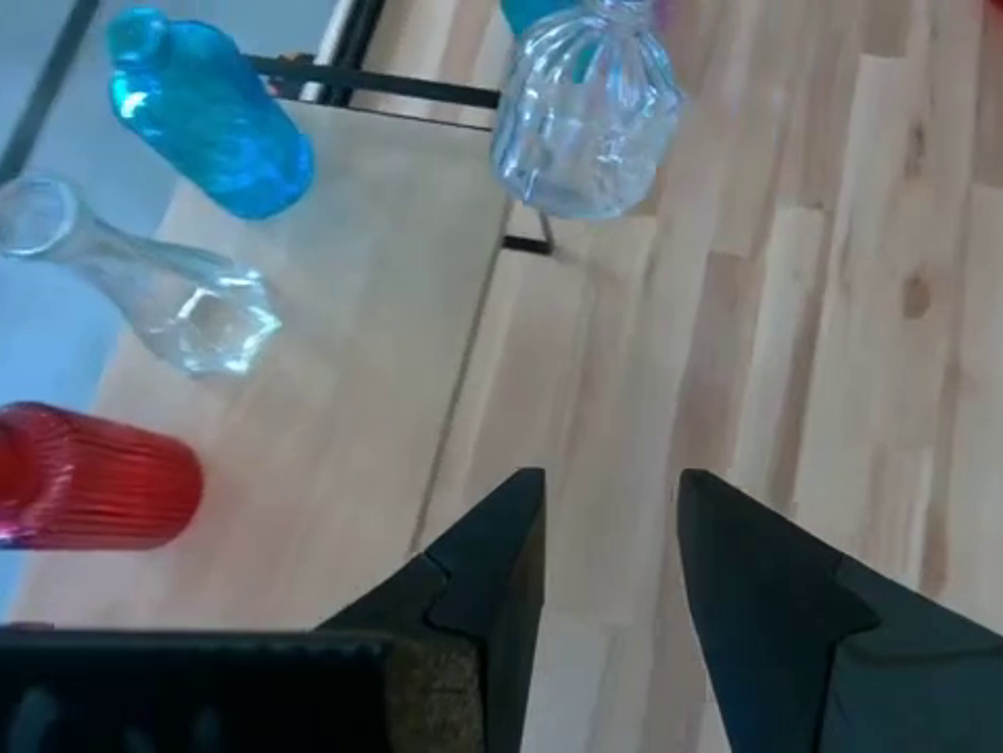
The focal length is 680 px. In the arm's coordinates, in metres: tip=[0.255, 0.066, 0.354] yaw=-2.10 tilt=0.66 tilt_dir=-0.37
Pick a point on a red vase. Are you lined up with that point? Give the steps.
Red vase: at (57, 480)
Going straight down, the gripper lands at: (642, 570)
Offset right in the image ≈ -0.221 m
Offset up in the image ≈ 0.026 m
Image right, in the arm's axes = (cos(yaw), sin(yaw)) = (cos(-2.10), sin(-2.10)) = (-0.505, -0.863)
Image up, in the arm's axes = (-sin(yaw), cos(yaw)) = (0.863, -0.505)
Move = offset right × image right + offset up × image up = -0.221 × (-0.505, -0.863) + 0.026 × (0.863, -0.505) = (0.134, 0.178) m
Goal = tip + move = (0.255, 0.066) + (0.134, 0.178) = (0.389, 0.244) m
Distance to move = √(0.134² + 0.178²) = 0.223 m
Lined up (within 0.02 m)? 0.223 ≥ 0.02, so no
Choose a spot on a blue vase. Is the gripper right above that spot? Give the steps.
Blue vase: at (191, 101)
Going straight down, the gripper lands at: (642, 570)
Offset right in the image ≈ -0.192 m
Offset up in the image ≈ 0.196 m
Image right, in the arm's axes = (cos(yaw), sin(yaw)) = (cos(-2.10), sin(-2.10)) = (-0.505, -0.863)
Image up, in the arm's axes = (-sin(yaw), cos(yaw)) = (0.863, -0.505)
Move = offset right × image right + offset up × image up = -0.192 × (-0.505, -0.863) + 0.196 × (0.863, -0.505) = (0.266, 0.067) m
Goal = tip + move = (0.255, 0.066) + (0.266, 0.067) = (0.521, 0.133) m
Distance to move = √(0.266² + 0.067²) = 0.274 m
Lined up (within 0.02 m)? 0.274 ≥ 0.02, so no
